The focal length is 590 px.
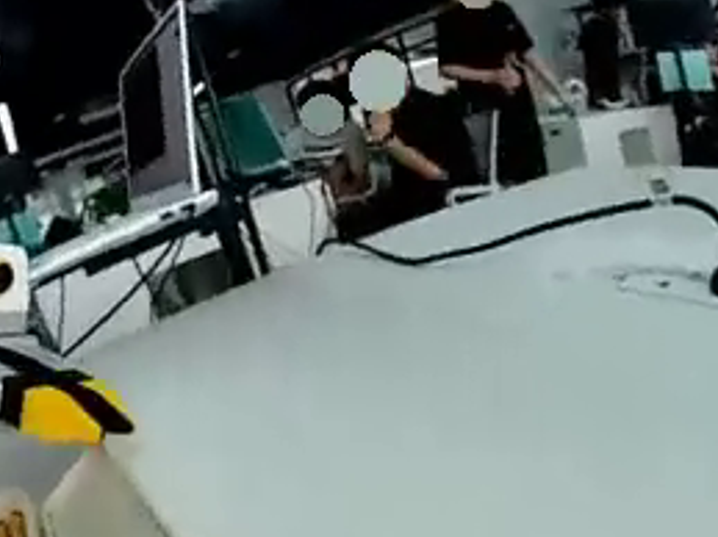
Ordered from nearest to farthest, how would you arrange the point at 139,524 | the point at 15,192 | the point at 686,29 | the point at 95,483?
the point at 139,524
the point at 95,483
the point at 686,29
the point at 15,192

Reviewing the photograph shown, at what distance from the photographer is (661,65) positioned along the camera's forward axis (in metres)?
3.407

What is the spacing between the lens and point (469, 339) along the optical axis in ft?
1.224

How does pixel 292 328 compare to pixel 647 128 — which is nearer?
pixel 292 328

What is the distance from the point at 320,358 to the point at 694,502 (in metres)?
0.274

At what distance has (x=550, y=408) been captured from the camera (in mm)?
265

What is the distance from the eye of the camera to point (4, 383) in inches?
11.30

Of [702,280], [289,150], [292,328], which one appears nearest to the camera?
[702,280]

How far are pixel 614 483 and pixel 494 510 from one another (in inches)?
1.91

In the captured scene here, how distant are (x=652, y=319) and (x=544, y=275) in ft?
0.447

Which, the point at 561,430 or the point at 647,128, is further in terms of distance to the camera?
the point at 647,128

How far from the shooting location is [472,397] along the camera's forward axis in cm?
29.5

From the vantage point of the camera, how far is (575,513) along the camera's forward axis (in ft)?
0.618

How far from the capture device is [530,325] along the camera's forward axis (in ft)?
1.224

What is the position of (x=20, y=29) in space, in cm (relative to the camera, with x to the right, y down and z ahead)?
(-250.1, -205.6, 379.7)

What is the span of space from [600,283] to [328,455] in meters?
0.259

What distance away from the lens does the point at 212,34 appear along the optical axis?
191.8cm

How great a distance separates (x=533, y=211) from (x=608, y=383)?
19.71 inches

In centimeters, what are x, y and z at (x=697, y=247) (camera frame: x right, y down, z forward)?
(29.6, -3.5, 45.8)

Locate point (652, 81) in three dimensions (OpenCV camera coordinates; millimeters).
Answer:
(2008, -1392, 3564)

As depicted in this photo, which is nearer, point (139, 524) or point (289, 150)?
point (139, 524)

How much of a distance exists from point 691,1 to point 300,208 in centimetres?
320.3

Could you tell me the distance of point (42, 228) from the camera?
13.031 feet
